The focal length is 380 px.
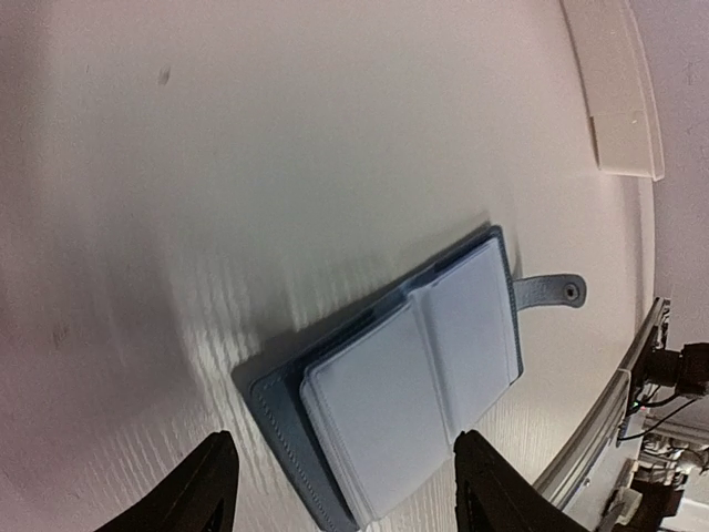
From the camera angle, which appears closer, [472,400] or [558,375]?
[472,400]

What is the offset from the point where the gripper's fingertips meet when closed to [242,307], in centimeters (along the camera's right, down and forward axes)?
(-3.4, -3.7, 3.1)

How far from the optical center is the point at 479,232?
7.74 inches

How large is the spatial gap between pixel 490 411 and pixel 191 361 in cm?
18.9

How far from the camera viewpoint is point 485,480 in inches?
2.78

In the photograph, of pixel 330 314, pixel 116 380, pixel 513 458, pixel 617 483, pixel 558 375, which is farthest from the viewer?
pixel 617 483

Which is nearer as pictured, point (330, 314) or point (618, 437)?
point (330, 314)

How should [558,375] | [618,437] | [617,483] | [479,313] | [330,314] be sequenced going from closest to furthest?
[330,314] → [479,313] → [558,375] → [618,437] → [617,483]

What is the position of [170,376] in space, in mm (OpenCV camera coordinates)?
(-57, 38, 110)

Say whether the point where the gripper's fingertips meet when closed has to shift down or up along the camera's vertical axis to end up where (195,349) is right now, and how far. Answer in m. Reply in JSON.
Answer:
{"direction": "up", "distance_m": 0.023}

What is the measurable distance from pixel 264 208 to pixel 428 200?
81 millimetres

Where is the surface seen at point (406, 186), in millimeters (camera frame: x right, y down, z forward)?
(27, -32, 164)

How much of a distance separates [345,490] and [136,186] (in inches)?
5.65

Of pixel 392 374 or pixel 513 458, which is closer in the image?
pixel 392 374

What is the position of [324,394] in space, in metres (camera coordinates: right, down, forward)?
(-0.008, 0.050, 0.135)

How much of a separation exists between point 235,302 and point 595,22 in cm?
40.2

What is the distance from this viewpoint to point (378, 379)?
0.494 ft

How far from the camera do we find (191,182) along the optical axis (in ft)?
0.368

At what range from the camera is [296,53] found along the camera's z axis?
130 mm

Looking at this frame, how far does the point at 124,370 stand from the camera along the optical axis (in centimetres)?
10.2

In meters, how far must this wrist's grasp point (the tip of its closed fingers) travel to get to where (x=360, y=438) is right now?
0.059

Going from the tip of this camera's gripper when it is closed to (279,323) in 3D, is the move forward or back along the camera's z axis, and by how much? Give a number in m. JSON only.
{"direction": "forward", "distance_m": 0.040}

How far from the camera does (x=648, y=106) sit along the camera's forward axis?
305 mm

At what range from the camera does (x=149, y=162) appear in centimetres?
10.4

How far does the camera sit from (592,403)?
0.361m

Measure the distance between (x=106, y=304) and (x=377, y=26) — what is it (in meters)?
0.158

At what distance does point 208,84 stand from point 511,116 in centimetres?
18.8
